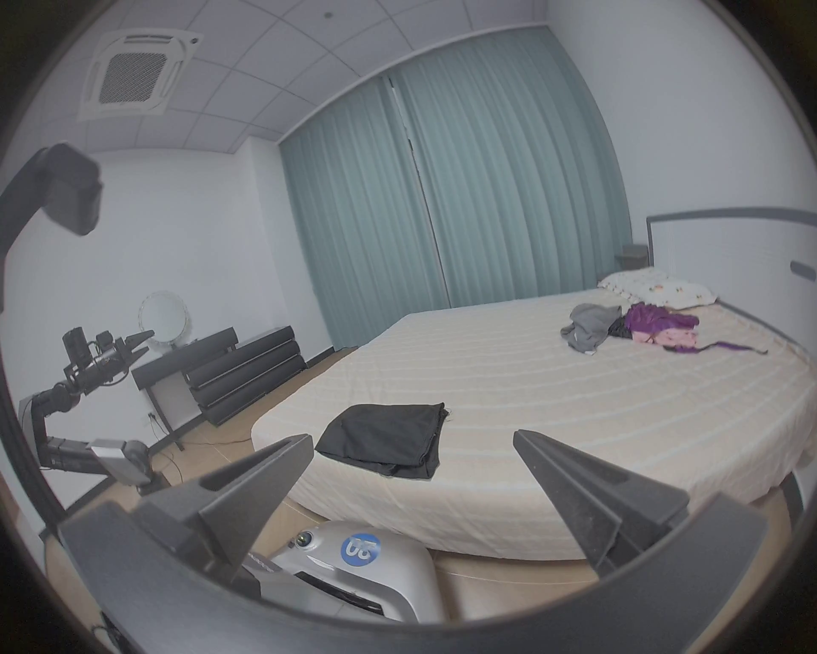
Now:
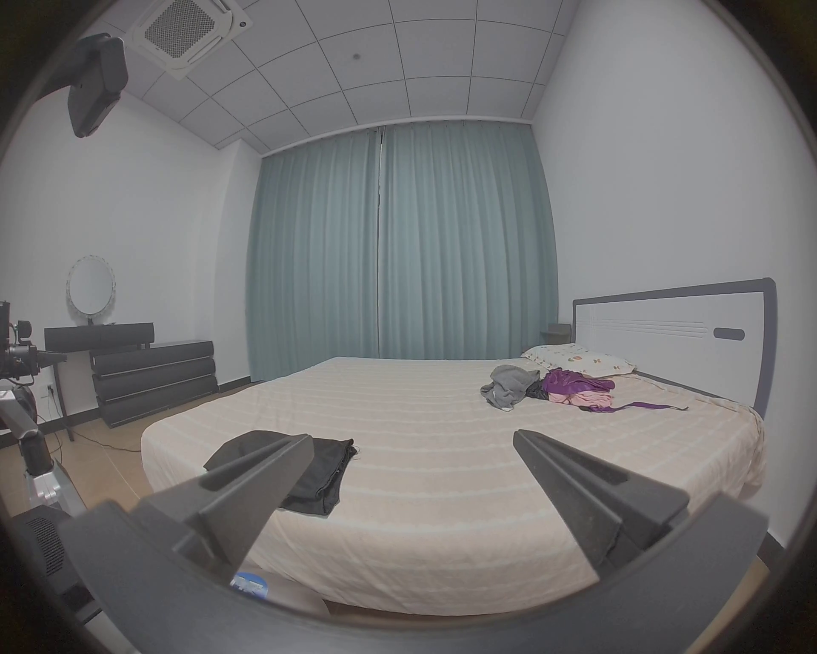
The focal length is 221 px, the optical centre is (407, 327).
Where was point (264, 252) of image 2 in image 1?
[313, 231]
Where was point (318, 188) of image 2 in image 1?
[345, 153]
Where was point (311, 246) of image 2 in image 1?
[356, 212]
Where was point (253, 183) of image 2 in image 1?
[280, 171]
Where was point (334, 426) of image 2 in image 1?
[423, 389]
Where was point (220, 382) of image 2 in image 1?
[306, 359]
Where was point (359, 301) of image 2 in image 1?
[418, 254]
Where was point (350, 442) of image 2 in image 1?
[441, 405]
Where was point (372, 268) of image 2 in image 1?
[424, 217]
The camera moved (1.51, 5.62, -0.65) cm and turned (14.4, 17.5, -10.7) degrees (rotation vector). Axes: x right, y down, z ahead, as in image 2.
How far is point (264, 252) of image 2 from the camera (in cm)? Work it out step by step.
Match in image 1: (313, 231)
Lens distortion: too large to triangulate
Estimated depth ≈ 218.9 cm
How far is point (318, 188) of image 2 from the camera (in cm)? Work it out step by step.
Match in image 1: (345, 153)
Lens distortion: too large to triangulate
Estimated depth ≈ 205.8 cm
